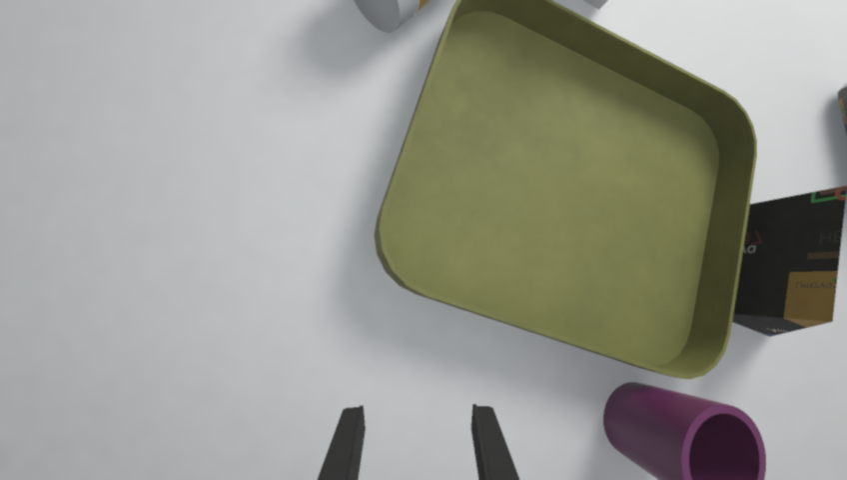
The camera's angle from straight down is 15°.
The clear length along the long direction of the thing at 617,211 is 23 cm.
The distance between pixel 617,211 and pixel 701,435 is 15 cm.
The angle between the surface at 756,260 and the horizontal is 90°.
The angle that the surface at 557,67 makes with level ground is 0°.
